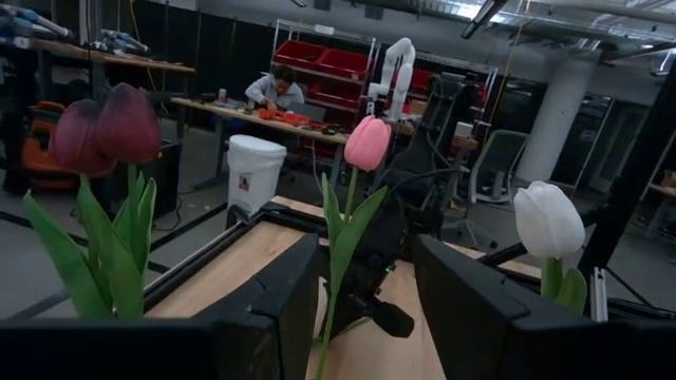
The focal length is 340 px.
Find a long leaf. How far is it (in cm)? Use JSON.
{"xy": [125, 281], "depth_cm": 20.3}
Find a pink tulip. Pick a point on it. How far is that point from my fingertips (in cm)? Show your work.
Where the fingertips would meet: pixel (372, 252), depth: about 11.0 cm
Pink tulip: pixel (367, 144), depth: about 28.8 cm
Ahead = object depth - fingertip depth = 28.8 - 11.0 = 17.8 cm
Right of the fingertips: about 1.2 cm
Down from the fingertips: about -6.0 cm
Straight-line distance = sqrt(ahead^2 + right^2 + down^2) = sqrt(17.8^2 + 1.2^2 + (-6.0)^2) = 18.8 cm
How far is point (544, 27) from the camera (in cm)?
439.7
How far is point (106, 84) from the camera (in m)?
3.018
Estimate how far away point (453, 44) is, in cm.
471.3
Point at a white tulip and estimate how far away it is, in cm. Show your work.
Location: (550, 227)
Opposite edges: (535, 181), (560, 256)
Size in pixels = sqrt((560 - 535)^2 + (256 - 181)^2) = 79 px
True size: about 4.8 cm
Distance from the camera = focal length * true size / size in pixels = 340 * 4.8 / 79 = 20.7 cm
